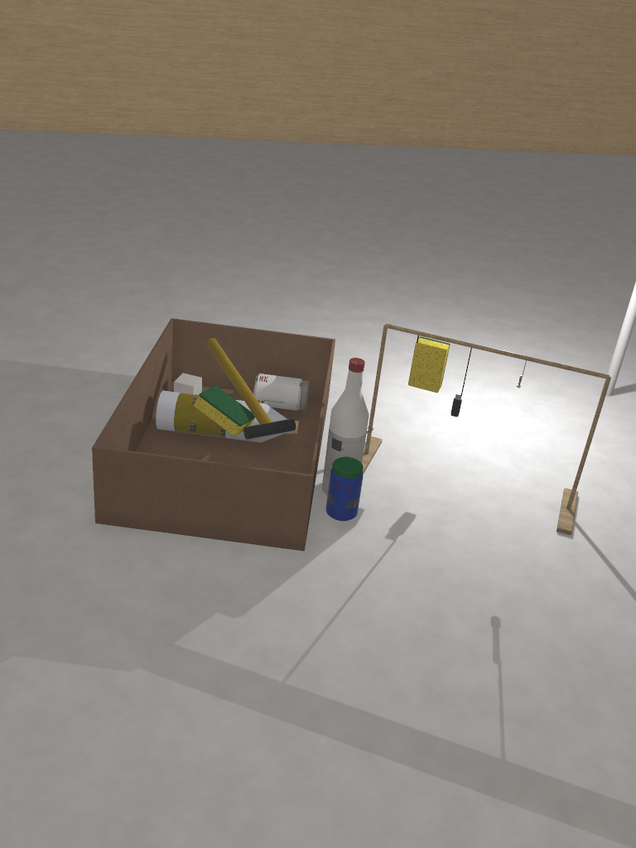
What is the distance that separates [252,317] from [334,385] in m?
0.457

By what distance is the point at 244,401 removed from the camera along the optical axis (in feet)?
6.011

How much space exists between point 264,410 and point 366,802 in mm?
915

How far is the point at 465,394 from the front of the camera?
2199mm

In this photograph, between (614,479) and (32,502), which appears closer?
(32,502)

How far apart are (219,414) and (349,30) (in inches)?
132.90

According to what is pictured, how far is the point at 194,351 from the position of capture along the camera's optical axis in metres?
2.051

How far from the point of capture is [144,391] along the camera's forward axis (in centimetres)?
181.8

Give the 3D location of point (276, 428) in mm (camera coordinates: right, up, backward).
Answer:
(-88, -10, -1760)

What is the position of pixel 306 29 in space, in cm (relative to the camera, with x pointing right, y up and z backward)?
(-5.8, 205.2, -435.2)

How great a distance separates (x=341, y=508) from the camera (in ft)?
5.402

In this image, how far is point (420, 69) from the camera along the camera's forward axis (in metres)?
4.621

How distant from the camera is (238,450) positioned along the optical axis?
1848mm

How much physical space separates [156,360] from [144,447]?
0.207m

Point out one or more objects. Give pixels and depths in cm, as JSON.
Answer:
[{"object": "jar", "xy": [281, 392], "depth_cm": 198.1}, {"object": "sponge", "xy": [224, 410], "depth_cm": 176.4}]

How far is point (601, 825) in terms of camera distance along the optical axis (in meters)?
1.136

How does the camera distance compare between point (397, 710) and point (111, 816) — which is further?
point (397, 710)

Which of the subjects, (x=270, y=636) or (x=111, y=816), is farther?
(x=270, y=636)
